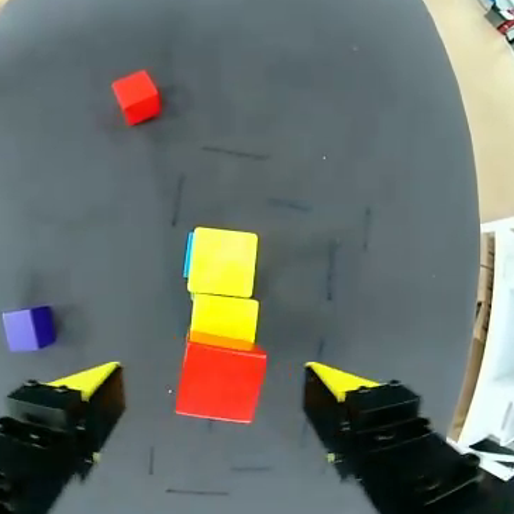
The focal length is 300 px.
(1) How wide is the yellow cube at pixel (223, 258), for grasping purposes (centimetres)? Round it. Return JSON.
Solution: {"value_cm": 3}
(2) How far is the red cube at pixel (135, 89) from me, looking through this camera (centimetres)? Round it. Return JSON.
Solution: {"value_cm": 20}
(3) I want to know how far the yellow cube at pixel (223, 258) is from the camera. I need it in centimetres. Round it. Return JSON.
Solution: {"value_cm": 14}
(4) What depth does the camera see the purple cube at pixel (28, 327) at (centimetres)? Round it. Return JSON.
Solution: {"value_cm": 18}
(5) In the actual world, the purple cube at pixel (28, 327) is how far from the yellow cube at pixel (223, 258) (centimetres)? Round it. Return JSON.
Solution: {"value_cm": 15}
